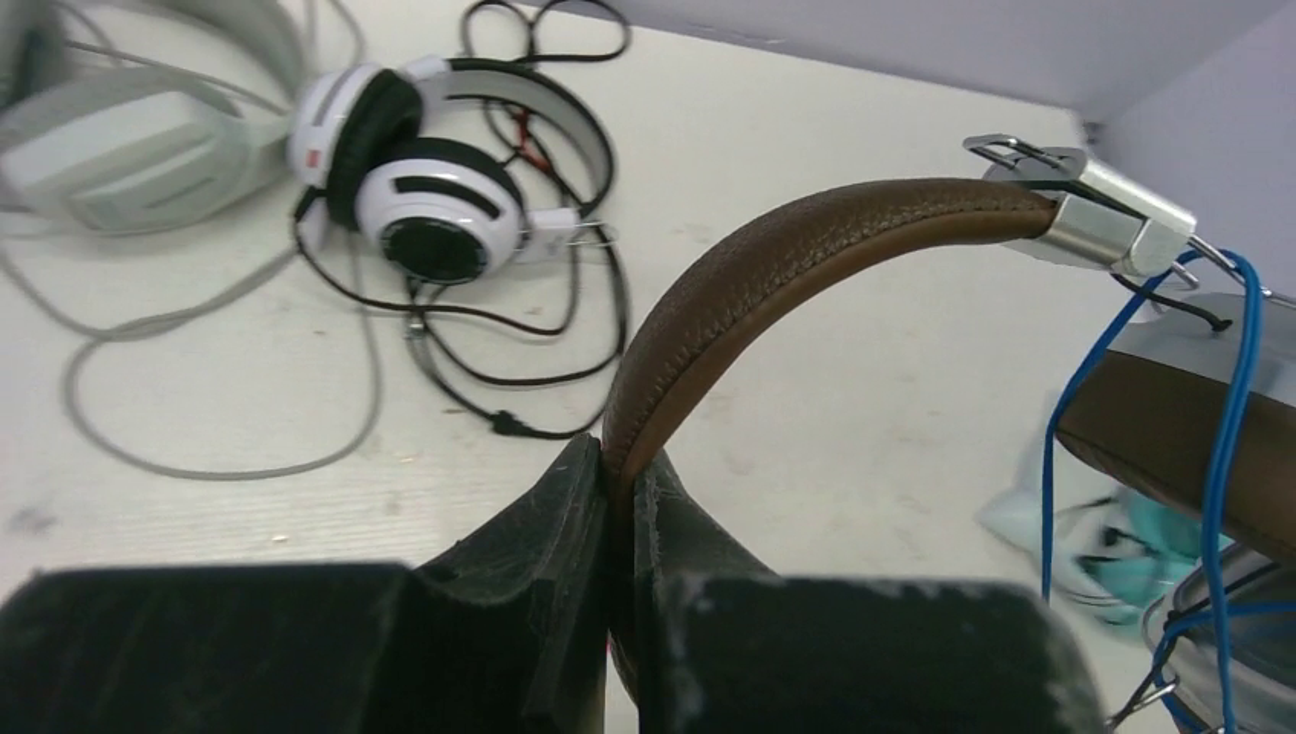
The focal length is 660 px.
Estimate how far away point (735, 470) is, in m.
0.489
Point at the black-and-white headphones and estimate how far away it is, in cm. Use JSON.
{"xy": [421, 191], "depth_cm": 37.5}
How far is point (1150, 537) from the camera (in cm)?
56.8
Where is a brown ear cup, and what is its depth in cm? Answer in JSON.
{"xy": [1140, 419], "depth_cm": 15.0}
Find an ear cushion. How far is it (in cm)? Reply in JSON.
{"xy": [384, 118], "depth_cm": 37.7}
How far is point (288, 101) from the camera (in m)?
0.449
